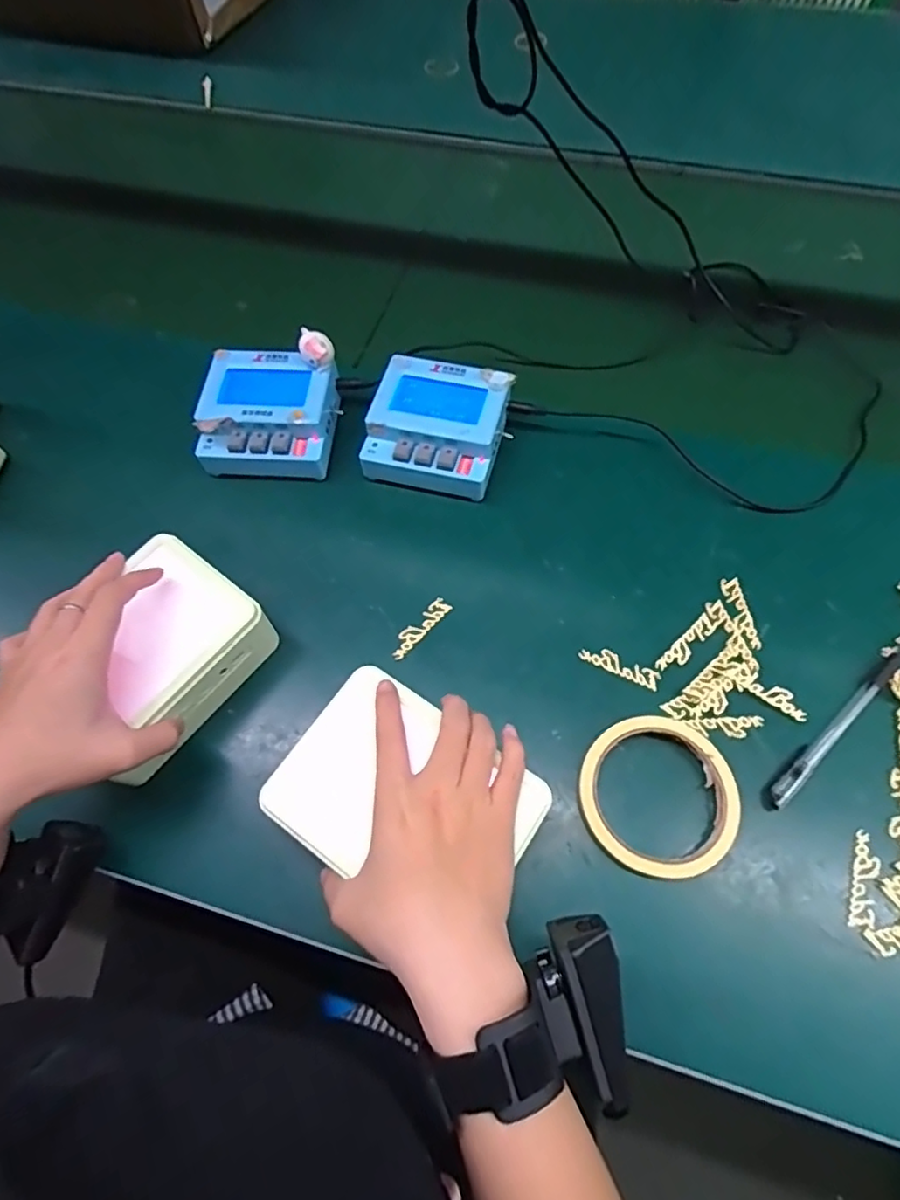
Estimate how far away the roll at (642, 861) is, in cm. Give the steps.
Edges: (659, 715), (659, 880)
Real size ≈ 10.1 cm
Apparent size = 880 - 715 = 165 px
Focal length ≈ 610 px
Distance = focal length * real size / apparent size = 610 * 10.1 / 165 = 37.3 cm
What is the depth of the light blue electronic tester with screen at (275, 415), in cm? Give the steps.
Edges: (193, 414), (338, 414)
Real size ≈ 11.9 cm
Apparent size = 338 - 193 = 145 px
Distance = focal length * real size / apparent size = 610 * 11.9 / 145 = 50.1 cm
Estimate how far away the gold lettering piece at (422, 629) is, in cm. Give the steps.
Edges: (392, 657), (447, 603)
Real size ≈ 5.6 cm
Apparent size = sqrt((447 - 392)^2 + (657 - 603)^2) = 77 px
Distance = focal length * real size / apparent size = 610 * 5.6 / 77 = 44.4 cm
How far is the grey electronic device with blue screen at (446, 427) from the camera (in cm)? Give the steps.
Edges: (366, 415), (501, 441)
Real size ≈ 11.1 cm
Apparent size = sqrt((501 - 366)^2 + (441 - 415)^2) = 137 px
Distance = focal length * real size / apparent size = 610 * 11.1 / 137 = 49.4 cm
